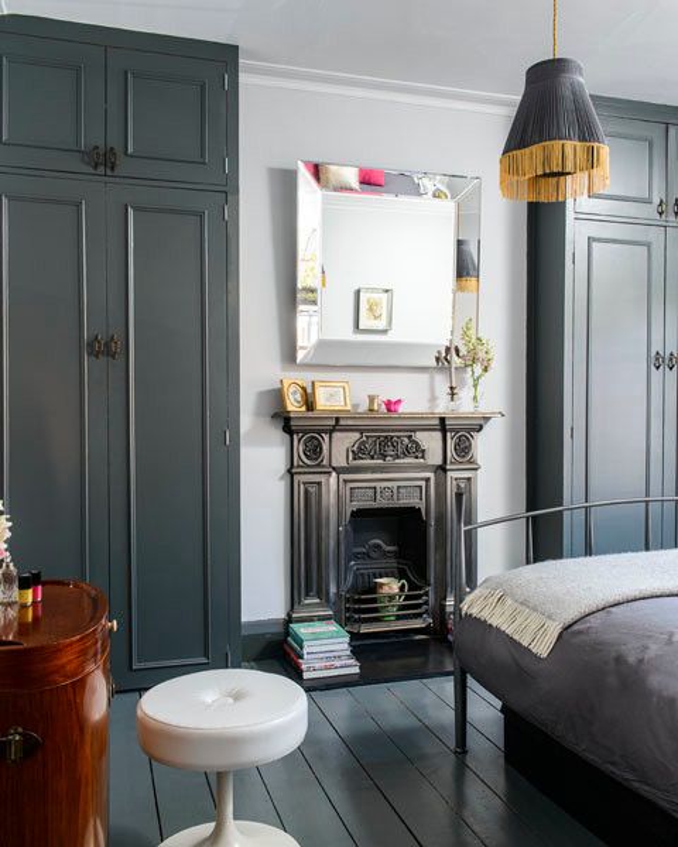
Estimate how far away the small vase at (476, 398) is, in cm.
415.4
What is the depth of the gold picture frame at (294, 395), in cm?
378.5
